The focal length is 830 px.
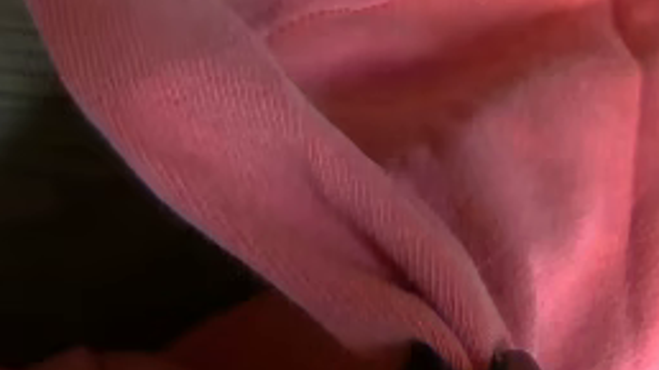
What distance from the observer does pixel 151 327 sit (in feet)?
0.733

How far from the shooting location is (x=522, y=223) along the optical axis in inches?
7.81

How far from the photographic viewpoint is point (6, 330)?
0.220 metres

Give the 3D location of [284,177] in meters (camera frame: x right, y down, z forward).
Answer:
(-0.006, -0.001, 0.125)

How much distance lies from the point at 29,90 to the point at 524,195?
0.117 metres

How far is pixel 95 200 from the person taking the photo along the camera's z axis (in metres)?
0.211

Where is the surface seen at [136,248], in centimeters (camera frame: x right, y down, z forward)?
(-4.5, 1.5, 21.6)

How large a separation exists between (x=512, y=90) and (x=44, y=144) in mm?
110

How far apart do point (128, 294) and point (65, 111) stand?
0.048 metres

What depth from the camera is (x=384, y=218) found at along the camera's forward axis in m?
0.121

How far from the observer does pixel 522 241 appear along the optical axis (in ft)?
0.652

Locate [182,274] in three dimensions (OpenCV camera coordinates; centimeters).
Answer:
(-3.5, 2.1, 22.0)

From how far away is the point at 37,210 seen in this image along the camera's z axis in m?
0.211

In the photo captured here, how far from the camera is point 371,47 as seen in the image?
0.201 metres

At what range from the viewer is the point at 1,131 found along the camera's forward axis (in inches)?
8.04
